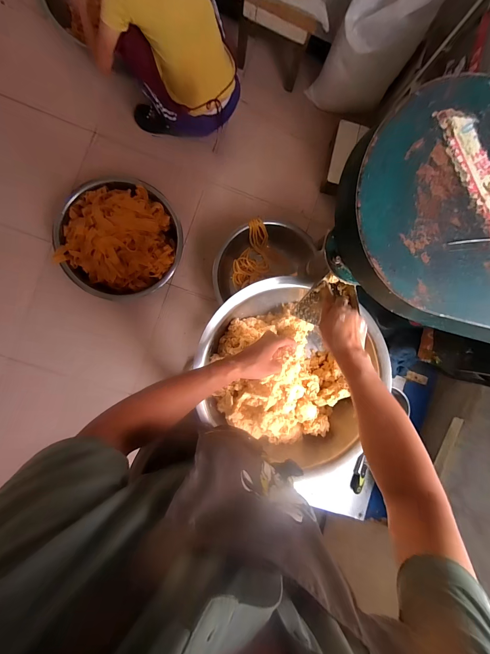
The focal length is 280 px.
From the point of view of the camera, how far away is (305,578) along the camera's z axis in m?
0.244

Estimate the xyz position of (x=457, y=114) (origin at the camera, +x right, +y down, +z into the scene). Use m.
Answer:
(0.253, -0.253, 0.331)

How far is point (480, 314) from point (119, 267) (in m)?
1.192

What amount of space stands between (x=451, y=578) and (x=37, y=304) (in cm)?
161.1

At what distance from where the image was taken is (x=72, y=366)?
141.9cm

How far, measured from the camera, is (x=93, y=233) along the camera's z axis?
1139 millimetres

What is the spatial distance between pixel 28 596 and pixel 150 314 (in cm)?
127.0

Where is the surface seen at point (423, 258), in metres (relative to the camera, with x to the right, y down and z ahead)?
(0.220, -0.085, 0.342)

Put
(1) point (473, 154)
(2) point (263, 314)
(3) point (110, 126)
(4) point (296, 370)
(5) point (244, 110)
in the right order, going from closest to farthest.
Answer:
(1) point (473, 154)
(4) point (296, 370)
(2) point (263, 314)
(3) point (110, 126)
(5) point (244, 110)

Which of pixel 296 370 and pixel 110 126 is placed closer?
pixel 296 370

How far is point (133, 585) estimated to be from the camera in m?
0.203

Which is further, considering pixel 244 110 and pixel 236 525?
pixel 244 110

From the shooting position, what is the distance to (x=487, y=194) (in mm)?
345

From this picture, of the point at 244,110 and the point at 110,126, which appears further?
the point at 244,110

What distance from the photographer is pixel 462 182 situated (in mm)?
341

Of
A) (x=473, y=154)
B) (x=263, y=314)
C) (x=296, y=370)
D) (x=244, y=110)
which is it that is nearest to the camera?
(x=473, y=154)

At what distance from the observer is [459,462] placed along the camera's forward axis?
926 millimetres

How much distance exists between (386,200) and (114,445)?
0.474 meters

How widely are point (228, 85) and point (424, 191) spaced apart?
48.48 inches

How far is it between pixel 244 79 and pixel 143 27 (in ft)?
2.047

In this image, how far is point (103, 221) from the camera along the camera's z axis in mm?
1119

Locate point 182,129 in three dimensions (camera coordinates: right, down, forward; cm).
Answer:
(-31.1, -98.3, 138.0)

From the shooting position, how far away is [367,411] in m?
0.443
